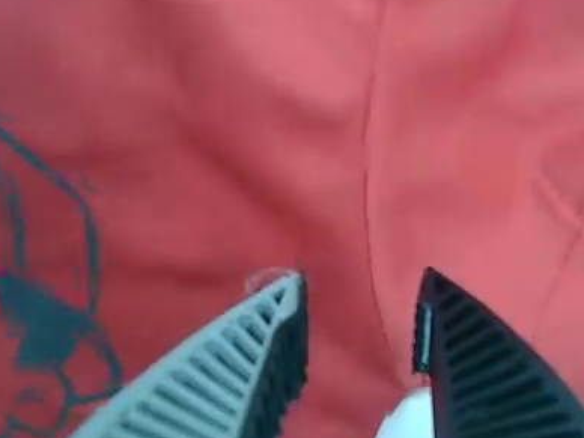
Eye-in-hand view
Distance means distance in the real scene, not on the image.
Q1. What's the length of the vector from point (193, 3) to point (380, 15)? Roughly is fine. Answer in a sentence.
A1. The distance from point (193, 3) to point (380, 15) is 2 inches.

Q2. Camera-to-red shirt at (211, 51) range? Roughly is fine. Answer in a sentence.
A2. Seen from the camera, the red shirt at (211, 51) lies at a depth of 7 inches.

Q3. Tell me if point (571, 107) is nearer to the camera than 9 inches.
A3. Yes.

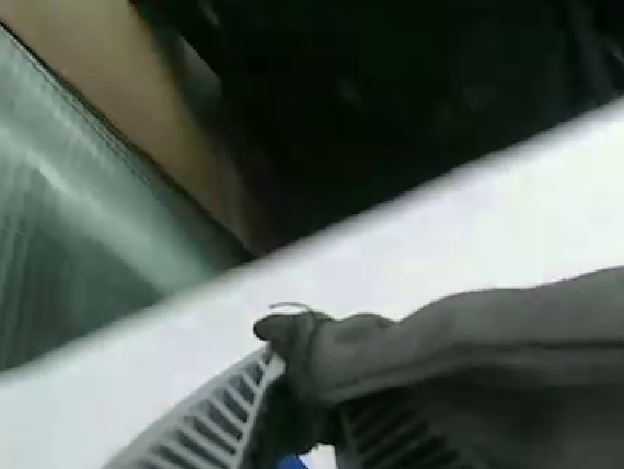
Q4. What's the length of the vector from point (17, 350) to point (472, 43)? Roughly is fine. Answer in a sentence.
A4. The distance from point (17, 350) to point (472, 43) is 26 inches.

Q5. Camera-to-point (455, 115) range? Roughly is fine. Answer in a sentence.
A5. Seen from the camera, point (455, 115) lies at a depth of 33 inches.

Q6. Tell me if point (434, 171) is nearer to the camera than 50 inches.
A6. Yes.

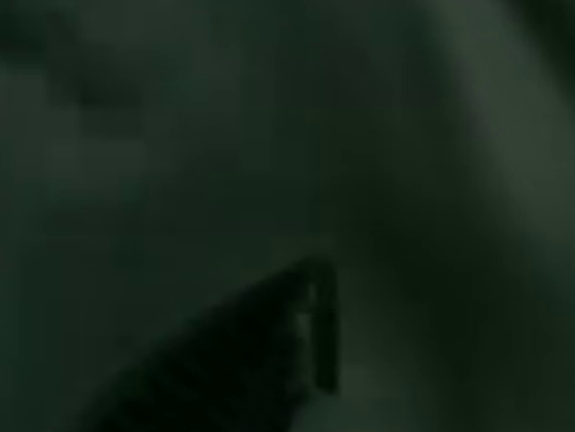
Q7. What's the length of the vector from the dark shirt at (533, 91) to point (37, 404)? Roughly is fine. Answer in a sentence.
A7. The distance from the dark shirt at (533, 91) to point (37, 404) is 5 inches.

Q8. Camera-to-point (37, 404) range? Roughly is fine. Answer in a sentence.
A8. Seen from the camera, point (37, 404) lies at a depth of 8 inches.

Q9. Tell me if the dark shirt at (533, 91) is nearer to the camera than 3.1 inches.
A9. No.

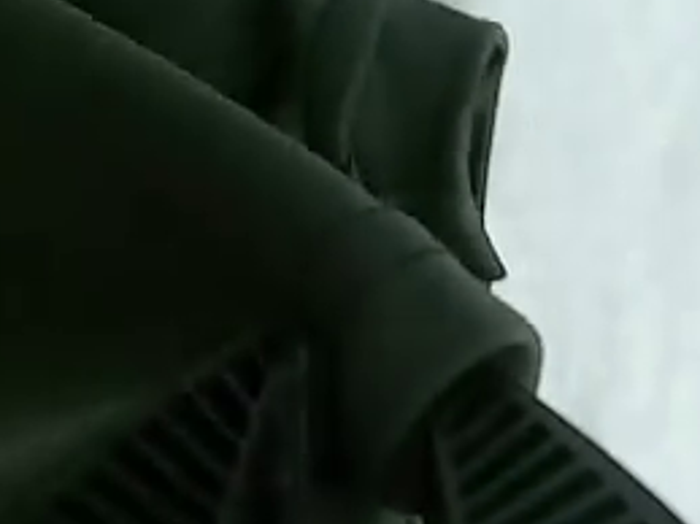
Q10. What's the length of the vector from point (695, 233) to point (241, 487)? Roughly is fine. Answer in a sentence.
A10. The distance from point (695, 233) to point (241, 487) is 5 inches.

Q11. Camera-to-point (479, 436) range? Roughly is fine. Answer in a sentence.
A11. Seen from the camera, point (479, 436) lies at a depth of 5 inches.

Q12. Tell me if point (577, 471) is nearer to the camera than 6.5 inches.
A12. Yes.

